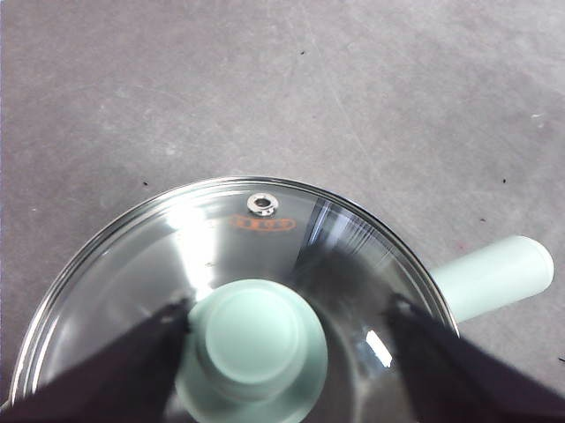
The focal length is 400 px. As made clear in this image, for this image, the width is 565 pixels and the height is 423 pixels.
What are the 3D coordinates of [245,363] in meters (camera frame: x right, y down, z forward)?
(-0.011, 0.040, 0.105)

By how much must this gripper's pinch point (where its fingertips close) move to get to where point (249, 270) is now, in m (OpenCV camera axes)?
(-0.017, -0.005, 0.041)

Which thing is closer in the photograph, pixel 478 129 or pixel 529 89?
pixel 478 129

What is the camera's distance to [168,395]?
0.11 meters

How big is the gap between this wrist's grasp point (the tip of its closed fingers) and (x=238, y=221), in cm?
6.0

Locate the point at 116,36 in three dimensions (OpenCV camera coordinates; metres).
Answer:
(-0.180, -0.184, 0.422)

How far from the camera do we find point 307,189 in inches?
6.88

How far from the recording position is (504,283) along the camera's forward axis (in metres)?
0.20

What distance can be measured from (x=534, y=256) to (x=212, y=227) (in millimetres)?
161

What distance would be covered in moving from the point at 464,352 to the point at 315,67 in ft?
1.28

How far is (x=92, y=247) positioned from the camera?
6.14 inches

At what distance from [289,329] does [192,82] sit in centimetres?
34.6

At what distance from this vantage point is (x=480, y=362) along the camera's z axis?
0.08m

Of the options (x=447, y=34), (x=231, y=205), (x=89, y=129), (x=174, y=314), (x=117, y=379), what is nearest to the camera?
(x=117, y=379)

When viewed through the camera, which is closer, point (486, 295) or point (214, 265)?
point (214, 265)

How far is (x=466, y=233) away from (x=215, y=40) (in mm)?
321

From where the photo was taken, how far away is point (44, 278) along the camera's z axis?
29.5cm

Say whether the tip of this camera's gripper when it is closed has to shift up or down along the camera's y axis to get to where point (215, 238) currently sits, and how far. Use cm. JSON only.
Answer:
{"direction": "up", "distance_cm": 1.8}

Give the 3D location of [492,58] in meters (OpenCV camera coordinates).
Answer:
(0.231, -0.175, 0.459)

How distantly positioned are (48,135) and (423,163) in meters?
0.34

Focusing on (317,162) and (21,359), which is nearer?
(21,359)

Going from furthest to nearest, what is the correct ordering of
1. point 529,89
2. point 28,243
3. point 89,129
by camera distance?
1. point 529,89
2. point 89,129
3. point 28,243

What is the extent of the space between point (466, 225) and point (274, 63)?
252 mm

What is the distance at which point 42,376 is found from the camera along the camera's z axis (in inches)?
5.32

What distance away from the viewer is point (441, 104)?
0.42 metres

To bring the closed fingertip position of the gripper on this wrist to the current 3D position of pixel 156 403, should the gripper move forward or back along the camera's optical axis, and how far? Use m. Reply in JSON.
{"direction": "back", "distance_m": 0.025}

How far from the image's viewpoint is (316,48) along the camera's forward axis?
44.3cm
